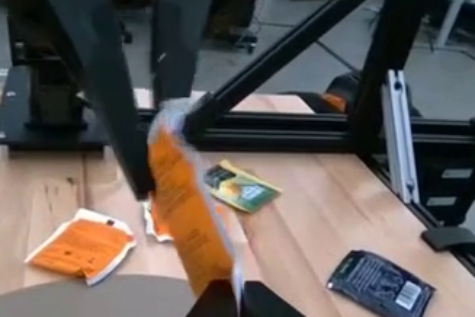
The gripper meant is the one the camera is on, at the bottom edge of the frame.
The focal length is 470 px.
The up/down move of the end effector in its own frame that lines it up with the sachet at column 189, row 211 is 0.7 inches up.
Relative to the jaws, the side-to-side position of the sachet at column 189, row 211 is 0.5 inches to the left.
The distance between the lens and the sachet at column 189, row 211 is 4.5 inches.
